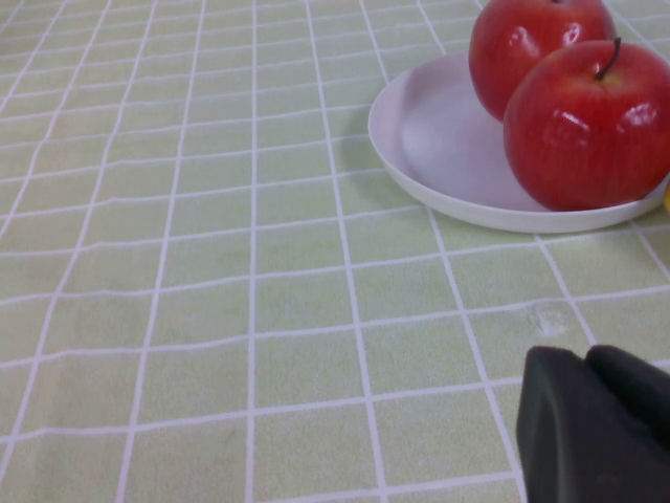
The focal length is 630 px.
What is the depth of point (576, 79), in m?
0.287
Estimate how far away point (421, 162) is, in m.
0.375
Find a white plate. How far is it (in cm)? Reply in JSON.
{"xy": [436, 140], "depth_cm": 39.1}
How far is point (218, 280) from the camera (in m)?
0.322
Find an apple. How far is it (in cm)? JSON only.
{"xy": [587, 121], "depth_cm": 27.9}
